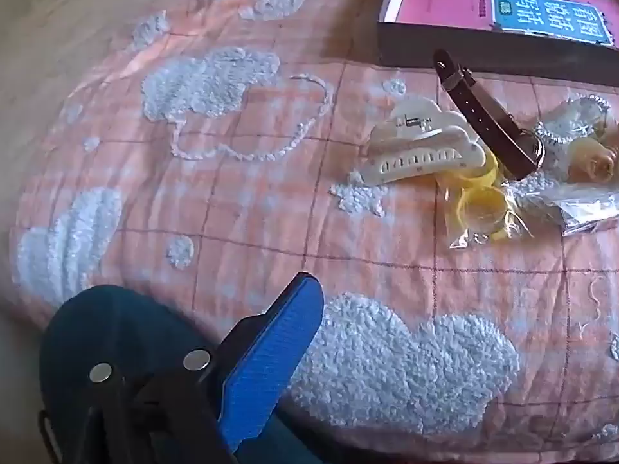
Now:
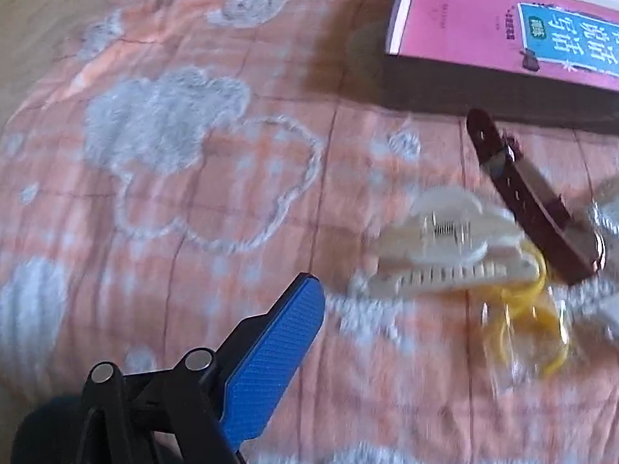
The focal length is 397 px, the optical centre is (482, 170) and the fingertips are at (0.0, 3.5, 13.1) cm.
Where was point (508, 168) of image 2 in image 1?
[459, 83]
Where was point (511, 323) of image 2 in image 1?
[466, 198]
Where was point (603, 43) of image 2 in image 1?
[562, 16]
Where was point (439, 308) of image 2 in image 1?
[414, 192]
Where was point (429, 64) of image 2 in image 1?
[410, 27]
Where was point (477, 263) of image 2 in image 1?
[441, 150]
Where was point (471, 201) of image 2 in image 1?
[434, 107]
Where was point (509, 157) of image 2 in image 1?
[461, 77]
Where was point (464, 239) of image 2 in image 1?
[425, 125]
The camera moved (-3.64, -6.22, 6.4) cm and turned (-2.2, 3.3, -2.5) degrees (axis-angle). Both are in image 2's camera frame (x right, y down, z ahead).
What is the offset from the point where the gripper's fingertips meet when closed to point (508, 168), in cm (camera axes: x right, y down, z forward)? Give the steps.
In image 1: (459, 83)
Lens distortion: small
Corrected for the turn = (459, 83) rotated by (2.2, -3.3, 2.5) degrees = (440, 65)
Shift in y = 65 - 168 = -103 px
Pixels from centre = 65 - 170 = -105 px
Depth = (focal length * move down - pixels from centre * move ahead) / shift = (397 * (-6.22) - (-105) * 6.4) / (-103) = (-2469.34 - (-672)) / (-103) = -1797.34 / (-103) = 17.4 cm
Right of the camera = (x - centre x) * depth / focal length = (508 - 482) * 17.4 / 397 = 1.1 cm
Down from the camera = (y - centre y) * depth / focal length = (168 - 170) * 17.4 / 397 = -0.1 cm
From the fingertips = (right, down, depth) - fingertips = (1.1, -0.1, 17.4) - (0.0, 3.5, 13.1) = (1.1, -3.6, 4.3) cm
Is that point where the fingertips would close? no
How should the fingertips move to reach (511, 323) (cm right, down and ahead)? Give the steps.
In image 1: (466, 198)
Lens distortion: small
Corrected for the turn = (466, 198) rotated by (2.2, -3.3, 2.5) degrees = (442, 182)
Shift in y = 182 - 323 = -141 px
Pixels from centre = 182 - 170 = 12 px
Depth = (focal length * move down - pixels from centre * move ahead) / shift = (397 * (-6.22) - 12 * 6.4) / (-141) = (-2469.34 - 76.8) / (-141) = -2546.14 / (-141) = 18.1 cm
Right of the camera ~ 1.4 cm
Down from the camera ~ 7.4 cm
From the fingertips = (right, down, depth) - fingertips = (1.4, 7.4, 18.1) - (0.0, 3.5, 13.1) = (1.4, 3.9, 5.0) cm
Is that point where the fingertips would close? no
